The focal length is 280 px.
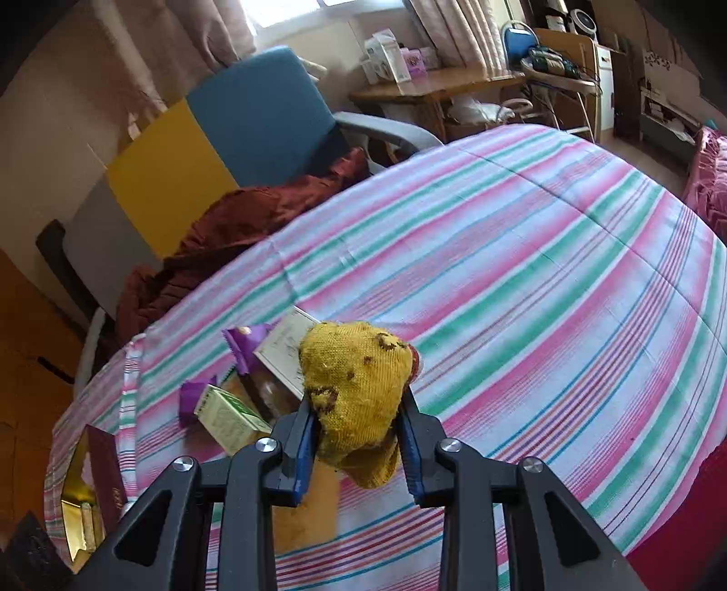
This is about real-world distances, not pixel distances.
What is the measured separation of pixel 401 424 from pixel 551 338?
0.522 feet

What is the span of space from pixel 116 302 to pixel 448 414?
3.871 feet

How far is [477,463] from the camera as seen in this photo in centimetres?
6.6

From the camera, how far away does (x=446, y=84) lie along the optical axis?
0.60 metres

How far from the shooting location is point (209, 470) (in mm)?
68

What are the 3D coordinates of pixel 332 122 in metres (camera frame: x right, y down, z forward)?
(-0.078, -0.626, 0.740)

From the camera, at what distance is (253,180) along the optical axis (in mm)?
764

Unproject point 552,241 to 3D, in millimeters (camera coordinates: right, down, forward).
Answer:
(196, -77, 223)

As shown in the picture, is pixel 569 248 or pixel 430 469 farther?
pixel 569 248

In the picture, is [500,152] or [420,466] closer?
[420,466]

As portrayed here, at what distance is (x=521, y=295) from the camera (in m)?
0.21

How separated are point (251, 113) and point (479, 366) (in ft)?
2.96

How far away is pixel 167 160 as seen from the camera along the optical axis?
0.63m

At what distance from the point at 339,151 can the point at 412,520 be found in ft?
3.10

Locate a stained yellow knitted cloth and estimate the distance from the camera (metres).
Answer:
(354, 387), 0.093 metres

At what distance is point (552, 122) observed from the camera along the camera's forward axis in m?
0.95

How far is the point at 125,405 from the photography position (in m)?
0.32

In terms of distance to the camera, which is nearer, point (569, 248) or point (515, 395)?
point (515, 395)
